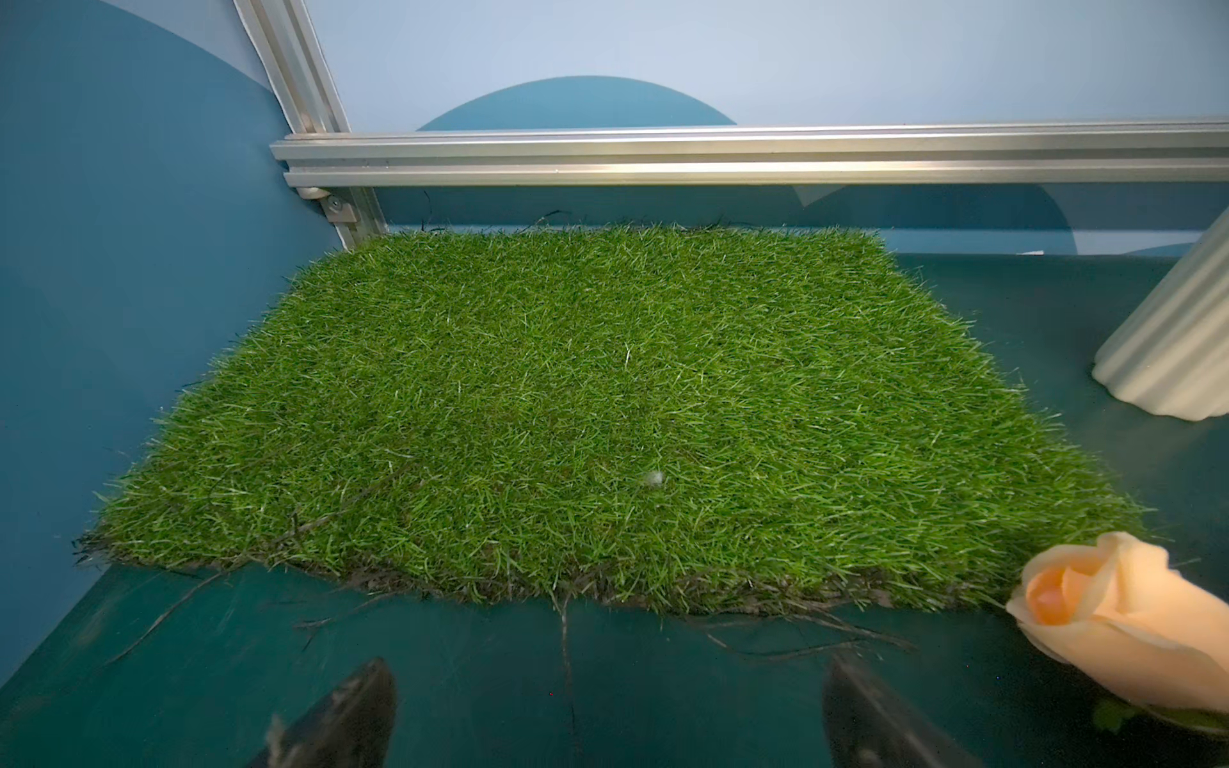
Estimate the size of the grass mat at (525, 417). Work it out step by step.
Physical size ~ 48.1 cm
Endpoints: (171, 411), (1059, 427)
Apparent size = sqrt((1059 - 171)**2 + (427 - 411)**2) = 888 px
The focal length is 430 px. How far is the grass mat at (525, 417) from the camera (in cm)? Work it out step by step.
Depth = focal length * physical size / apparent size = 430 * 48.1 / 888 = 23.3 cm
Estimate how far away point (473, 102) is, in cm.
34.4
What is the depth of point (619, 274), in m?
0.313
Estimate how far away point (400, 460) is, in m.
0.212
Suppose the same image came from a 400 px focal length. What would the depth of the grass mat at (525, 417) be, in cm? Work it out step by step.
Depth = focal length * physical size / apparent size = 400 * 48.1 / 888 = 21.7 cm
